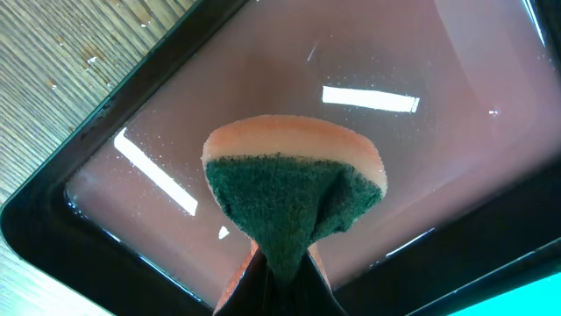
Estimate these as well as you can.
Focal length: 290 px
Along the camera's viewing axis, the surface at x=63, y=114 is 15.4 cm out.
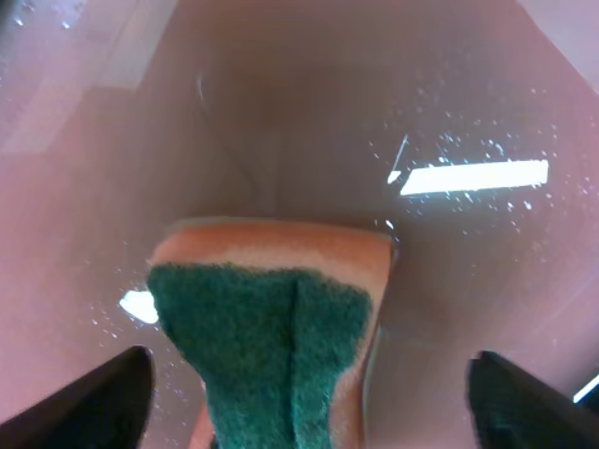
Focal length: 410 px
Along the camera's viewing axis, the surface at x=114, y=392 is 7.8 cm out.
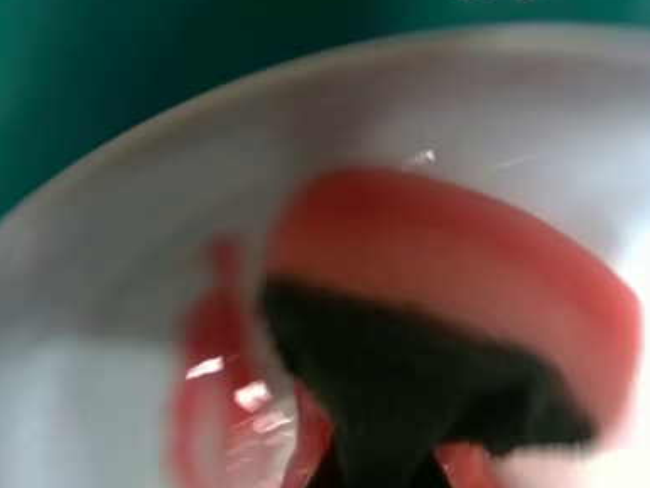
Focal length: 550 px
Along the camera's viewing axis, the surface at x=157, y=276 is 9.4 cm out.
